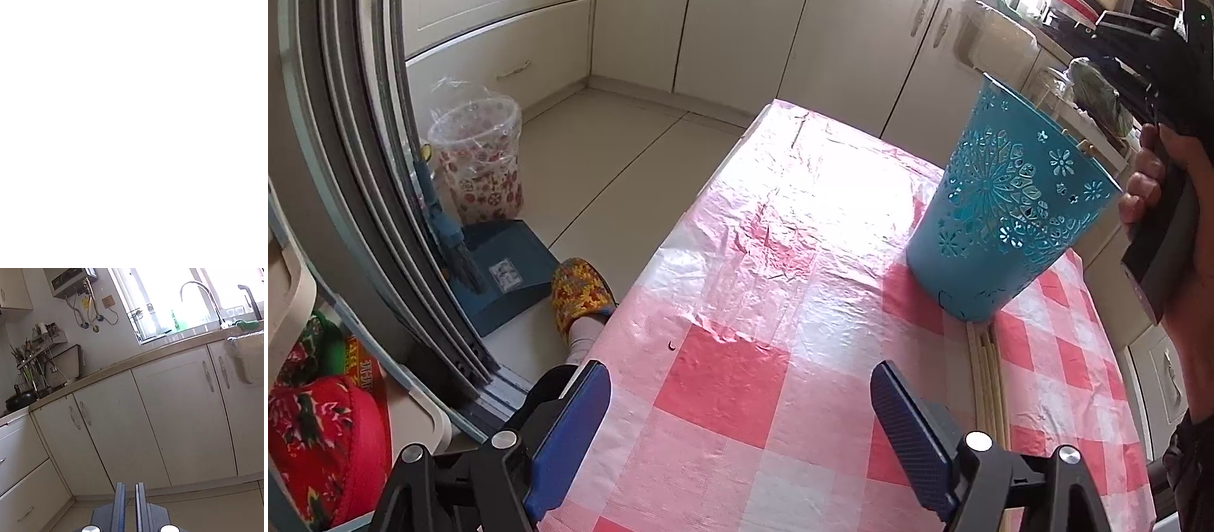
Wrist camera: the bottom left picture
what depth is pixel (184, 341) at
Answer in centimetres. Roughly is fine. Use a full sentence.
In camera coordinates, pixel (184, 341) has a depth of 90 centimetres.

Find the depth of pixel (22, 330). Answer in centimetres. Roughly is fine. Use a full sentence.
Seen from the camera, pixel (22, 330) lies at a depth of 178 centimetres.

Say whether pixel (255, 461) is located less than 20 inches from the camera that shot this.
no

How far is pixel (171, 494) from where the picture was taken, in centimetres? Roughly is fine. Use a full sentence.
Looking through the camera, pixel (171, 494) is about 112 centimetres away.

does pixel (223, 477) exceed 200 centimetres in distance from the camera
no

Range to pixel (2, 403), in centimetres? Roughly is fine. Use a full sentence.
In this image, the depth of pixel (2, 403) is roughly 150 centimetres.

